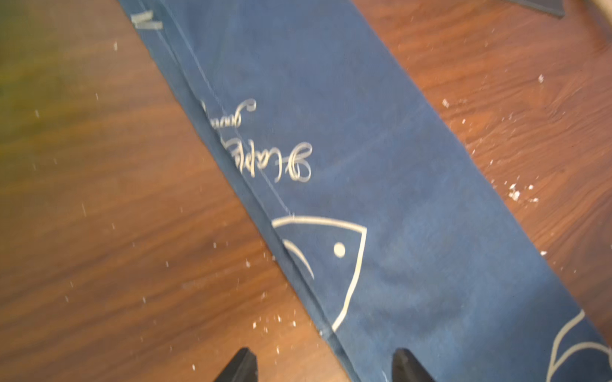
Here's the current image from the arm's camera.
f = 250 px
Prompt: Which one is closer to the lens, the spot at pixel column 388, row 195 or the spot at pixel column 520, row 117, in this image?
Response: the spot at pixel column 388, row 195

Prompt: Check whether the distance from the camera to the spot at pixel column 387, row 256 is below 0.094 m. Write 1 for yes and 0 for no.
Response: 0

Prompt: How far does the spot at pixel column 164, row 125 lie from the point of view of this shot (metres)?
Response: 0.242 m

Prompt: From where this photo was taken, how far away is the spot at pixel column 288, row 295 (metres)?
Response: 0.215 m

Prompt: How distant is the spot at pixel column 288, row 295 from the spot at pixel column 530, row 37 (metres)?
Response: 0.477 m

Prompt: Which object has the greater depth, the spot at pixel column 191, row 12 or the spot at pixel column 530, row 37?
Response: the spot at pixel column 530, row 37

